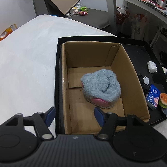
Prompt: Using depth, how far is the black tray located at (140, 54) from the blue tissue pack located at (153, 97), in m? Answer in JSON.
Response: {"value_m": 0.207}

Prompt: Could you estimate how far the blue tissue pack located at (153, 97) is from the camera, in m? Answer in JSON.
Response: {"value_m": 0.240}

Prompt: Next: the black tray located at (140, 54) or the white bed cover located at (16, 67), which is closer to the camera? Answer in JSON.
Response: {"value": "white bed cover"}

